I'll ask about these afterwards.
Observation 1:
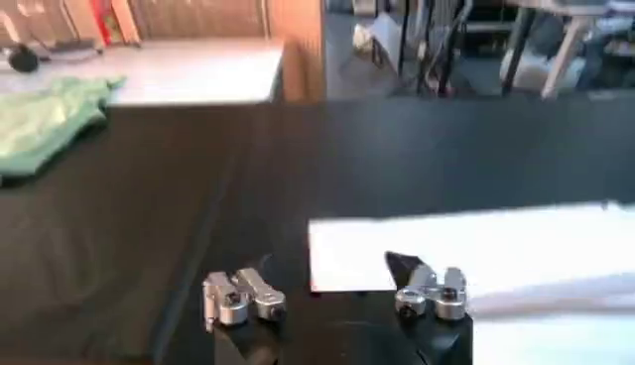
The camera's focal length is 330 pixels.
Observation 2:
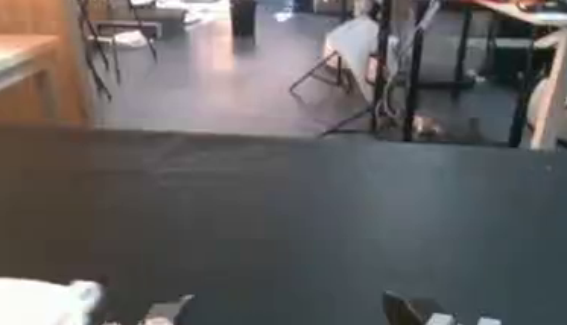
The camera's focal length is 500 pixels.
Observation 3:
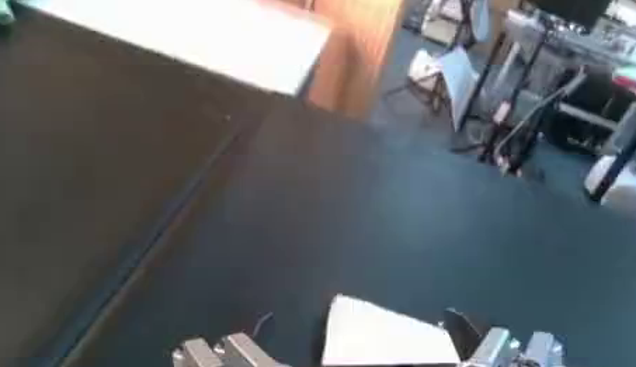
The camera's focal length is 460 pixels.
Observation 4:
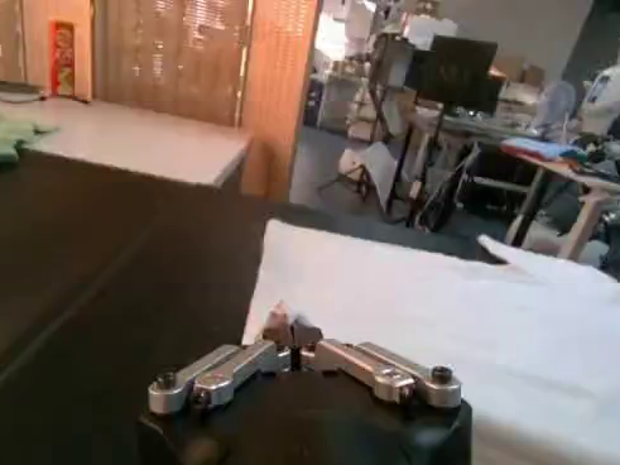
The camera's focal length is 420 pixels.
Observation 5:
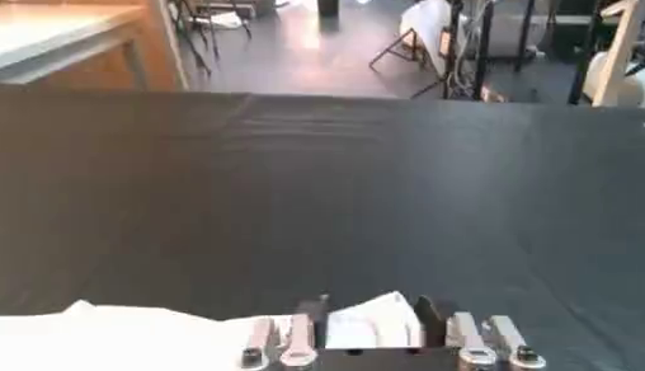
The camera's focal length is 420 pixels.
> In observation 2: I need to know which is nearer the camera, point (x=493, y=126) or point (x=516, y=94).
Point (x=493, y=126) is closest.
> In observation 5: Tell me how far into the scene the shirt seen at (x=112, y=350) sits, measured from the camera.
It's about 201 mm away.
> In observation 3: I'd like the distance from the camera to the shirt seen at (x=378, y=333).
Looks like 285 mm.
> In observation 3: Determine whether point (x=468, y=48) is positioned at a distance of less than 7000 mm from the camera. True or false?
True.
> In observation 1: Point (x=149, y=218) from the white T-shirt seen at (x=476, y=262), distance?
Straight line: 374 mm.
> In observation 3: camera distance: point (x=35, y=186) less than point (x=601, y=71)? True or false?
True.
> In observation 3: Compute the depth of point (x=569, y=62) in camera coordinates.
Looks like 2106 mm.
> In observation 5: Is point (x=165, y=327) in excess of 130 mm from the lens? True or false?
True.
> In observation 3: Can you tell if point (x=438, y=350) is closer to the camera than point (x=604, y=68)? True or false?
True.
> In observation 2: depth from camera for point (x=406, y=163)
Around 532 mm.
